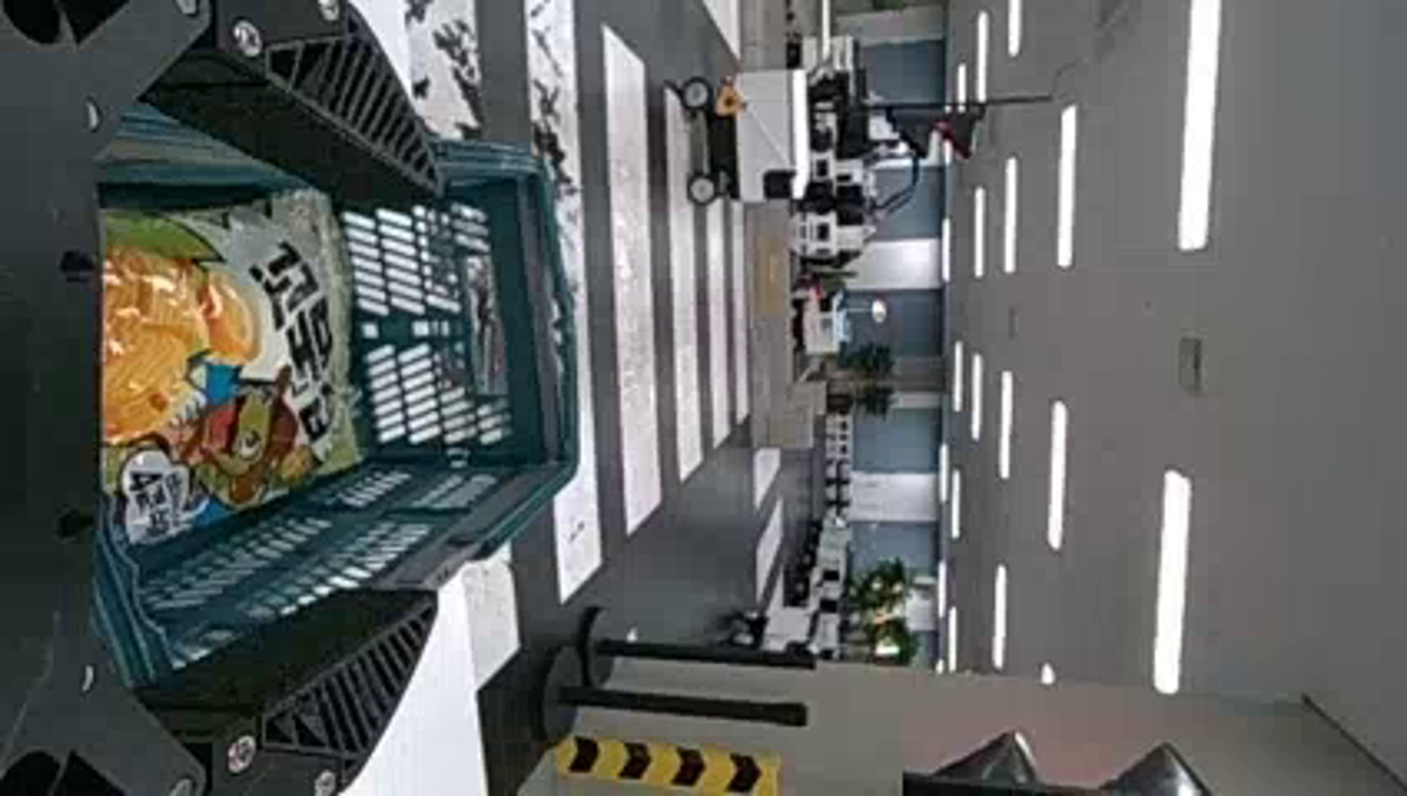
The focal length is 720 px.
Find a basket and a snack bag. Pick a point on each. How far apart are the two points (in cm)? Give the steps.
Basket: pixel (466, 465), depth ≈ 48.0 cm
Snack bag: pixel (227, 389), depth ≈ 32.5 cm
Gap in the image plane ≈ 7.7 cm
Depth gap = 48.0 − 32.5 = 15.5 cm
Straight-line distance = √(gap in the image plane² + depth gap²) = √(7.7² + 15.5²) = 17.3 cm
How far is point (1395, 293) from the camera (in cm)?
225.7
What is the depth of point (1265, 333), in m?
2.94
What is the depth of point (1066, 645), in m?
5.73
